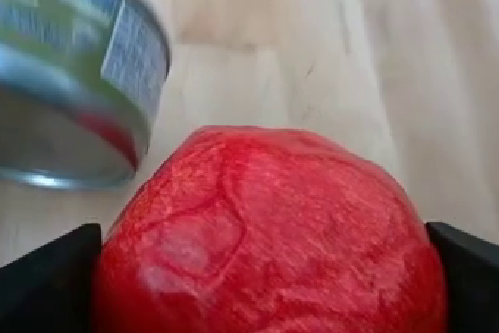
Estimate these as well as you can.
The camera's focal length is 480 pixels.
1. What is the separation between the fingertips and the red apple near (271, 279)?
Approx. 0.03 meters.
